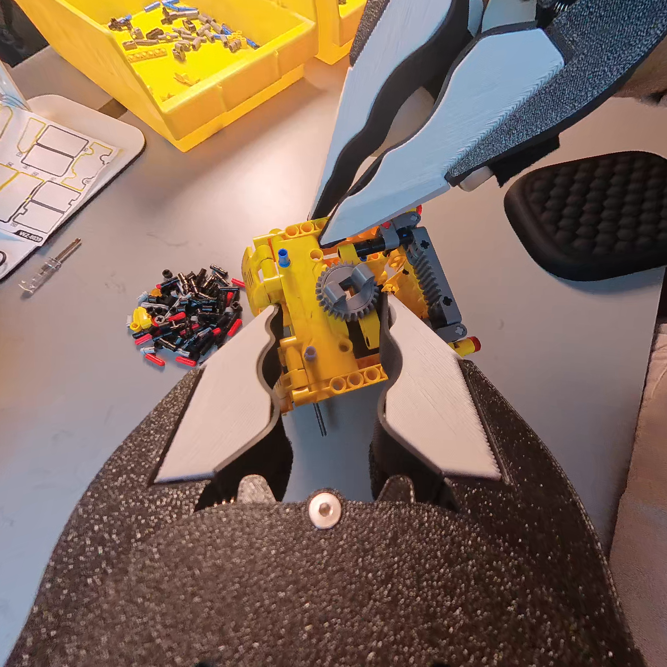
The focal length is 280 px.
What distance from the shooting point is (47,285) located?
0.247m

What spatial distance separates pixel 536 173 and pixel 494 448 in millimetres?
322

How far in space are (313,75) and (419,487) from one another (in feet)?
1.525

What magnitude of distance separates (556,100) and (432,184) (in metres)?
0.039

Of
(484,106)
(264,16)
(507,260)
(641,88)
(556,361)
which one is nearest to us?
(484,106)

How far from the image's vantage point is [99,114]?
31.8cm

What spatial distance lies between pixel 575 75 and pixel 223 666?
15.1 centimetres

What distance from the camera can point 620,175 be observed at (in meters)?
0.275

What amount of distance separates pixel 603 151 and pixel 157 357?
50.3 centimetres

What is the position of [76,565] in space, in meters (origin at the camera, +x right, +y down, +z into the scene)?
(-0.044, 0.040, 0.048)

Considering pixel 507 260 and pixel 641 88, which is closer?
pixel 641 88

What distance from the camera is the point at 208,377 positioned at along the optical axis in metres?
0.088

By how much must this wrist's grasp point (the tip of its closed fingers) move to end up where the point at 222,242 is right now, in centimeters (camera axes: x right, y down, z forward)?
(-10.6, -7.2, 11.3)

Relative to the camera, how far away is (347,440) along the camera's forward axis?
8.15 inches

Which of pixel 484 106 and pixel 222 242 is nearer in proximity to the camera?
pixel 484 106

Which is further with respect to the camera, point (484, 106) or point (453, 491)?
point (484, 106)

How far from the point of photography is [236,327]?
23.3cm

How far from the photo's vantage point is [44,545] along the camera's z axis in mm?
181

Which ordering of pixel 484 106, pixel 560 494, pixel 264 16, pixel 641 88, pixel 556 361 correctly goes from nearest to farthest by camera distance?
pixel 560 494 → pixel 484 106 → pixel 641 88 → pixel 556 361 → pixel 264 16

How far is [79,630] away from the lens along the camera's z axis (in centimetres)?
4.0

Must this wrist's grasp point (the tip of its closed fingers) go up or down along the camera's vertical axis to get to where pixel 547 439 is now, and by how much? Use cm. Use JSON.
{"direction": "down", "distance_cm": 9.4}

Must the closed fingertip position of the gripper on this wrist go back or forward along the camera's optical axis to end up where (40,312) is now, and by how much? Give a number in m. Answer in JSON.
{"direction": "forward", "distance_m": 0.085}

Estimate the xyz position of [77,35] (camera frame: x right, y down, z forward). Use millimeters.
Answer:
(-228, -266, 250)

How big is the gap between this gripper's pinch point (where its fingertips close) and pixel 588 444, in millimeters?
220

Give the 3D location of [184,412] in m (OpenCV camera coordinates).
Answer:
(-0.040, 0.021, 0.076)

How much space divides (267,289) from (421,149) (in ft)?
0.282

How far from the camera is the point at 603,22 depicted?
7.5 centimetres
